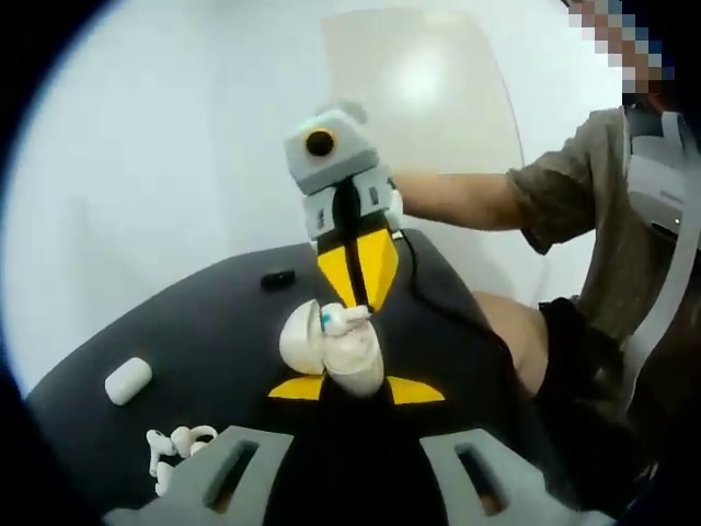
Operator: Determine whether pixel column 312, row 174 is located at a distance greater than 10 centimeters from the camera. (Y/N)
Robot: Y
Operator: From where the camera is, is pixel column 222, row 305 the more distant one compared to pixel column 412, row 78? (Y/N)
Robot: N
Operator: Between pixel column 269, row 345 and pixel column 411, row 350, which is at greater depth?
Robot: pixel column 269, row 345
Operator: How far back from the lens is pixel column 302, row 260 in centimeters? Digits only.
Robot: 47.7
